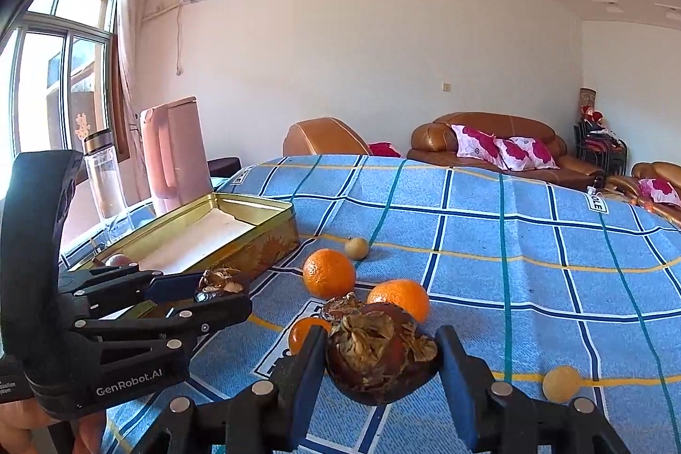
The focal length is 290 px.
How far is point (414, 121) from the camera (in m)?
2.61
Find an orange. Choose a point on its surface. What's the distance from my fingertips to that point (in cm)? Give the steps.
Where the fingertips would meet: pixel (381, 337), depth ≈ 12.9 cm
Orange: pixel (327, 270), depth ≈ 24.0 cm
Forward = object depth − fingertip depth = 24.0 − 12.9 = 11.1 cm
Right of the fingertips ≈ -4.4 cm
Down from the fingertips ≈ -2.6 cm
Total distance = √(forward² + right² + down²) = √(11.1² + (-4.4)² + (-2.6)²) = 12.2 cm
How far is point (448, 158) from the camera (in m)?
2.22
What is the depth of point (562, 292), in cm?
24.9
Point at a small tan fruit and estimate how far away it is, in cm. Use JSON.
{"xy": [356, 246], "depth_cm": 30.8}
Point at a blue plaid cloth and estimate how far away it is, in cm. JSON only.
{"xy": [552, 283], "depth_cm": 26.1}
